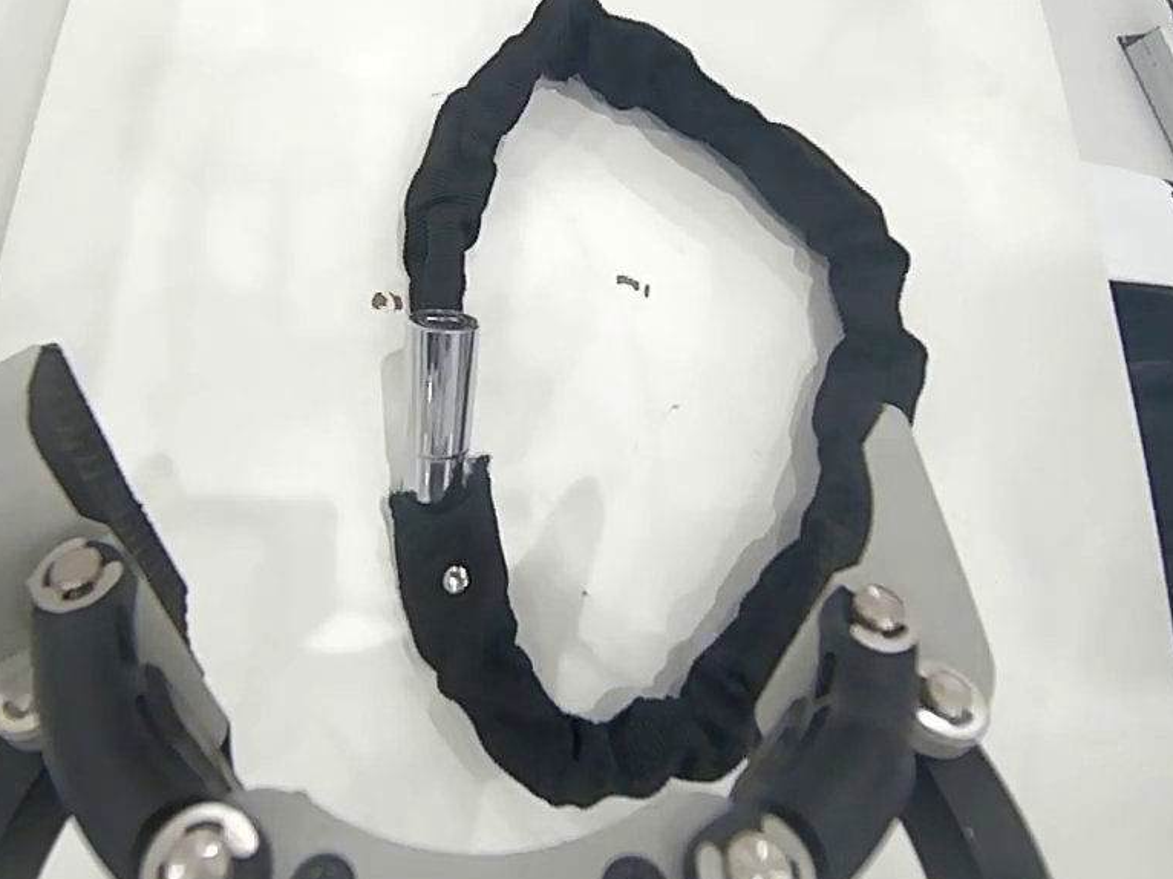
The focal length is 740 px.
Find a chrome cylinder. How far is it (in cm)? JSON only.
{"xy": [438, 337], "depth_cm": 17.8}
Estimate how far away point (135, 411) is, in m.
0.201
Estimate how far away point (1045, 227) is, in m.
0.289
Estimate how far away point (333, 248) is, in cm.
22.5
